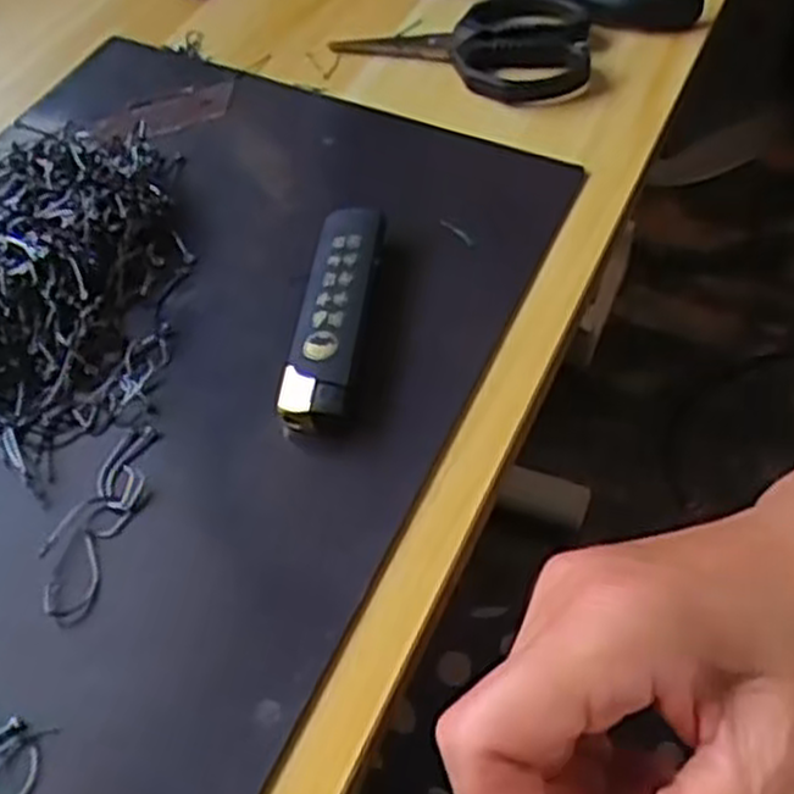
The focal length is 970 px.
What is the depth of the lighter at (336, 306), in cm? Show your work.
Endpoints: (354, 208), (305, 429)
Actual span ≈ 6.7 cm
Span in the image = √((354 - 305)² + (429 - 208)²) = 226 px
Depth = focal length × actual span / span in the image = 970 × 6.7 / 226 = 28.8 cm
